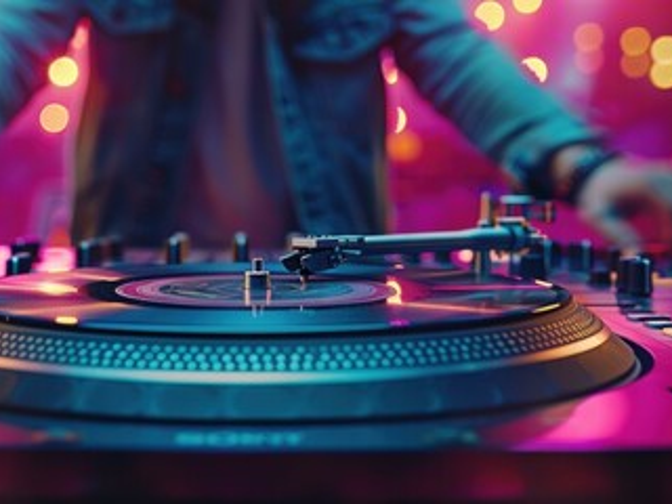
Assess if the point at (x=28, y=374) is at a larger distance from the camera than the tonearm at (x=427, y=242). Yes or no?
no

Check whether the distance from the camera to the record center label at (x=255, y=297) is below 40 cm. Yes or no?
no

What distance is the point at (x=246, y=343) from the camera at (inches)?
21.8 in

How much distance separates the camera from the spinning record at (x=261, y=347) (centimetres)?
55.4 cm

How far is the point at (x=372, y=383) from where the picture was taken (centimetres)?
54.4 cm

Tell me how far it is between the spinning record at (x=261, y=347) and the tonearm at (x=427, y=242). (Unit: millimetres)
167 mm

